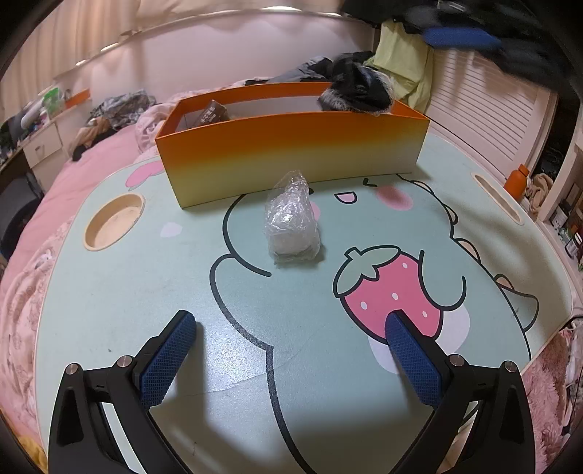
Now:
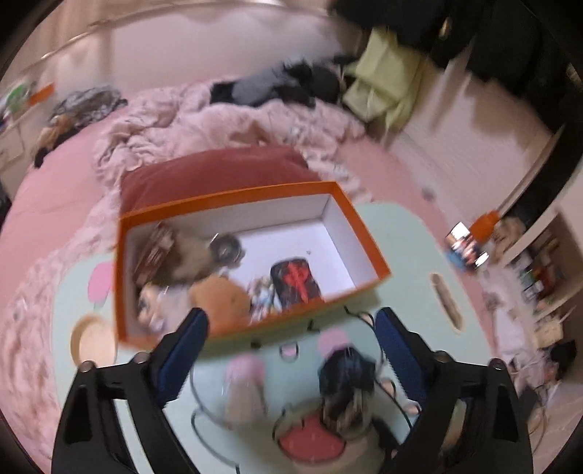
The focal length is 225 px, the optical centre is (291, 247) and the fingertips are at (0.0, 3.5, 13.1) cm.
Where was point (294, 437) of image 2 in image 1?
[365, 295]
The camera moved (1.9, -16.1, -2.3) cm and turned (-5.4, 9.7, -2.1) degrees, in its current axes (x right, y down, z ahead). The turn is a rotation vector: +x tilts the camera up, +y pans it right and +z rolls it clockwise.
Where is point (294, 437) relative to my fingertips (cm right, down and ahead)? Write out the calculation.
In image 1: (365, 295)
Lens distortion: too large to triangulate
Depth ≈ 15.5 cm
Right of the camera ≈ 0.3 cm
Down from the camera ≈ 17.8 cm
Offset = (right, down, depth) − fingertips = (0.3, 17.8, 15.5) − (0.0, 3.5, 13.1) = (0.3, 14.3, 2.4) cm
Would closing now pinch that exact spot? no
